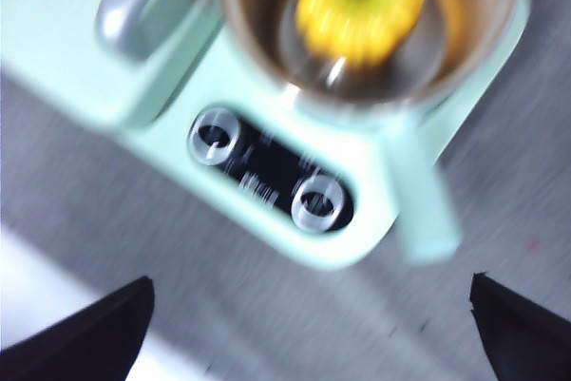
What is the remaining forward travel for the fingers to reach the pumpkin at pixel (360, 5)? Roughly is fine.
17 centimeters
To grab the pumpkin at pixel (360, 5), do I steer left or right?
right
